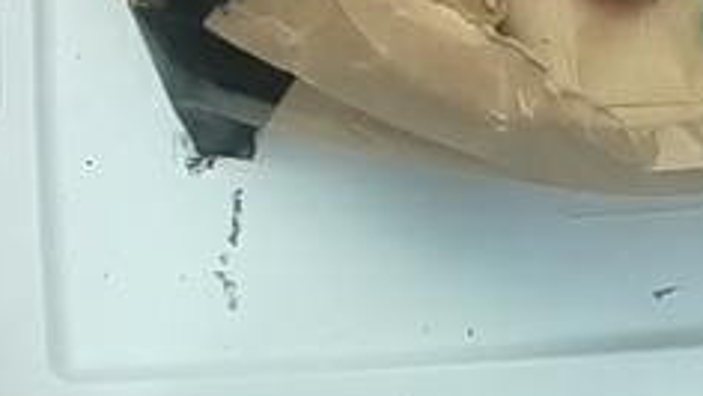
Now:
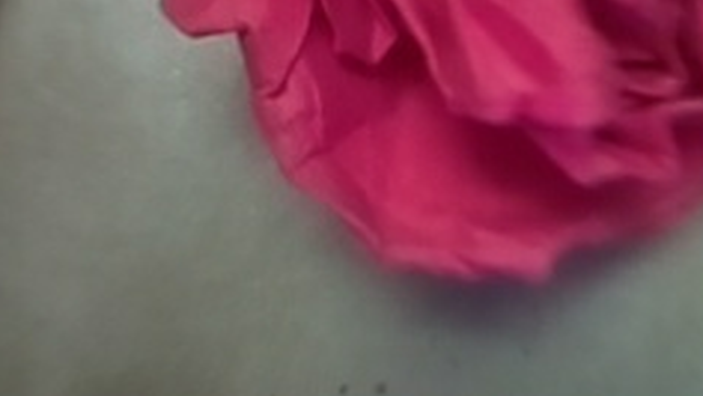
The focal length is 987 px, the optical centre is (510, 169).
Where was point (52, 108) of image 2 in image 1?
out of view
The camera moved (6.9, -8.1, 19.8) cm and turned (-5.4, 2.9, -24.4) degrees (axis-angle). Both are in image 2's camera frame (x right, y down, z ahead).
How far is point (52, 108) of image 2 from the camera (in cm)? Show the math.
Same point in image 1: out of view, so can't triangulate
Depth ≈ 9.2 cm
